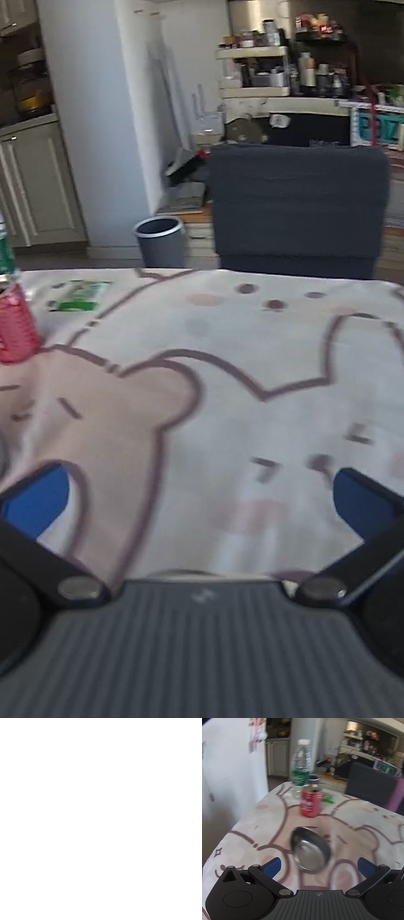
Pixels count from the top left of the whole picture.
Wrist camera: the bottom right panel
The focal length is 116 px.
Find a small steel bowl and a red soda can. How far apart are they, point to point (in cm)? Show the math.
Small steel bowl: pixel (309, 850), depth ≈ 27.1 cm
Red soda can: pixel (311, 802), depth ≈ 32.9 cm
Offset in the image plane ≈ 12.7 cm
Depth offset = 32.9 - 27.1 = 5.8 cm
Straight-line distance = √(offset in the image plane² + depth offset²) = √(12.7² + 5.8²) = 14.0 cm
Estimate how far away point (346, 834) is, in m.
0.344
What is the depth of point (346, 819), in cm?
38.9
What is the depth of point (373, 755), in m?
1.428
